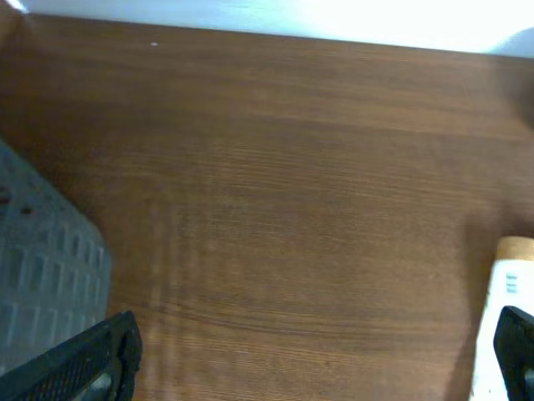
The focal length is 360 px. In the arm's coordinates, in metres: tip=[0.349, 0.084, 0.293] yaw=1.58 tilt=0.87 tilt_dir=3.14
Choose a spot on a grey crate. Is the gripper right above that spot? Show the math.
Grey crate: pixel (36, 254)
Spot straight below the gripper: (315, 352)
Gap right in the picture ≈ -0.212 m
Gap up in the picture ≈ 0.063 m
Picture right, in the arm's axes = (cos(yaw), sin(yaw)) = (cos(1.58), sin(1.58)) = (-0.009, 1.000)
Picture up, in the arm's axes = (-sin(yaw), cos(yaw)) = (-1.000, -0.009)
Move = gap right × picture right + gap up × picture up = -0.212 × (-0.009, 1.000) + 0.063 × (-1.000, -0.009) = (-0.061, -0.213) m
Goal = tip + move = (0.349, 0.084) + (-0.061, -0.213) = (0.288, -0.129) m
Length of the move = √((-0.061)² + (-0.213)²) = 0.222 m
Lined up (within 0.02 m)? 0.222 ≥ 0.02, so no
